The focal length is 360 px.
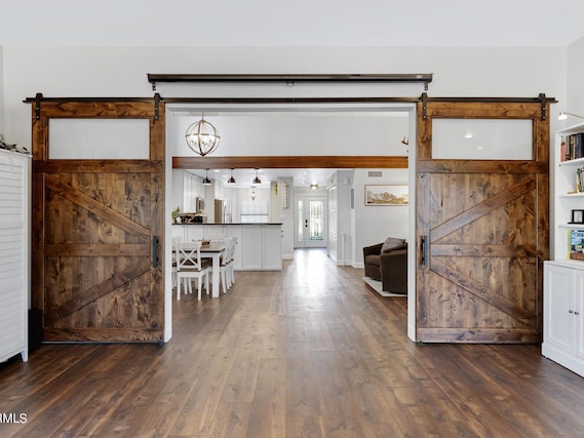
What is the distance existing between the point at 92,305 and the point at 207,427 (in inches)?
82.1

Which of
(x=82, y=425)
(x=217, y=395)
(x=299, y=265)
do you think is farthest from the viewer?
(x=299, y=265)

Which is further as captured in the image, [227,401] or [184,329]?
[184,329]

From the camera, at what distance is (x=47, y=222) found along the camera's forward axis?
3.50 metres

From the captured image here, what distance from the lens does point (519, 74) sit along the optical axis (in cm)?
365

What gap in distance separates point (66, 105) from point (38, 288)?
6.04 ft

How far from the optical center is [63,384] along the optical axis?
8.67ft

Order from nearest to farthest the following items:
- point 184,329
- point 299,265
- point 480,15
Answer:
point 480,15 < point 184,329 < point 299,265

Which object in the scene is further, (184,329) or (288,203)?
(288,203)

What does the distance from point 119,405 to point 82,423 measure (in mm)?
241

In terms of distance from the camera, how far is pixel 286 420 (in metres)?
2.19

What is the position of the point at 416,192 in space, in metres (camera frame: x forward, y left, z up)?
(3.59, -1.23, 0.27)

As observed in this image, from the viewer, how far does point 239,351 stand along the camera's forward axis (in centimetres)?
331

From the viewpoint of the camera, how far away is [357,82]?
361 cm

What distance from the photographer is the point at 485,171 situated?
3.59 metres

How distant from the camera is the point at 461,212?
359cm

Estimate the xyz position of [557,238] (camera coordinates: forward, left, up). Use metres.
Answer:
(3.32, -2.41, -0.18)

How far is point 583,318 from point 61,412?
3.85 meters

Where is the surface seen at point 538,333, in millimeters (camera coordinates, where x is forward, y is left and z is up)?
(3575, -2413, -1128)

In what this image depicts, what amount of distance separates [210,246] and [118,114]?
2.90 metres

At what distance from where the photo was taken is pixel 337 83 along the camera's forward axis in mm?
3610

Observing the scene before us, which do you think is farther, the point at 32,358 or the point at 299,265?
the point at 299,265

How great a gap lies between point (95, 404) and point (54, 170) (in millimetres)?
2302
